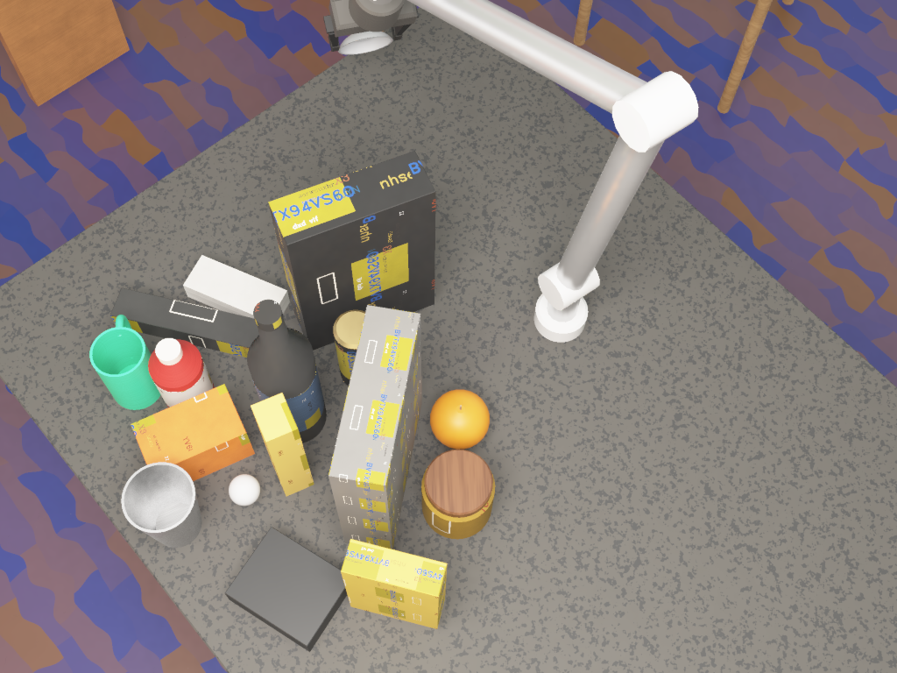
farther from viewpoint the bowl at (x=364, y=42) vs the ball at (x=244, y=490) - the bowl
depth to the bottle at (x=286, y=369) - 1.27 m
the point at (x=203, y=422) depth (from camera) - 1.38 m
